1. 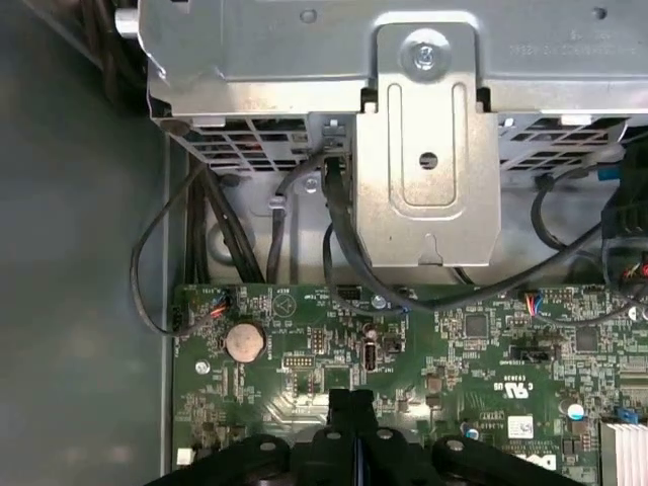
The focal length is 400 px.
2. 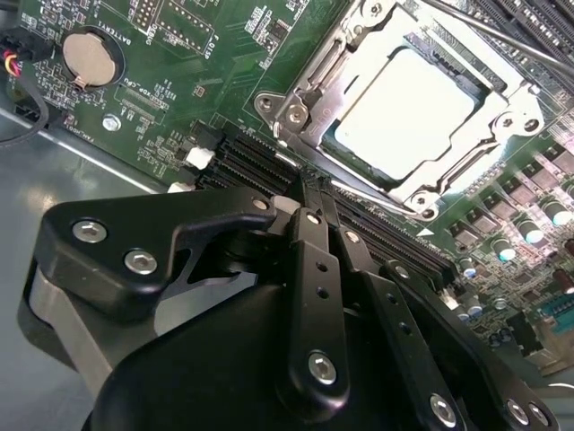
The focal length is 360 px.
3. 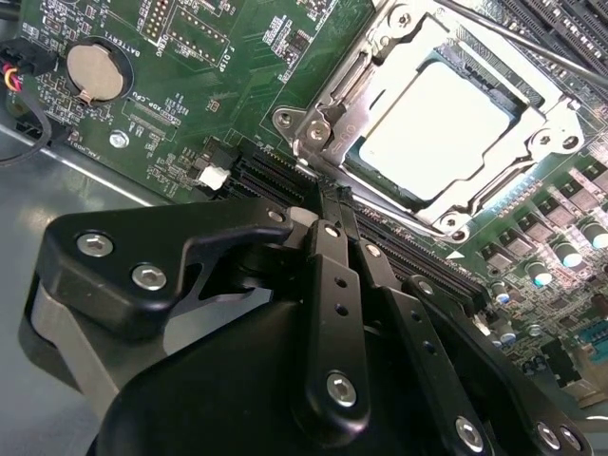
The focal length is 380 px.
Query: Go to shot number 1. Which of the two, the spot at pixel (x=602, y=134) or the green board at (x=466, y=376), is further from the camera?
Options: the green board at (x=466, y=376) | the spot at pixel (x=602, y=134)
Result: the green board at (x=466, y=376)
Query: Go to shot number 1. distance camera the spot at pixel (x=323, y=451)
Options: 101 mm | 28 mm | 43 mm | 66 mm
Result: 101 mm
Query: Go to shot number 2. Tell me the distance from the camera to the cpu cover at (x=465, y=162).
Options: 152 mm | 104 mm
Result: 152 mm
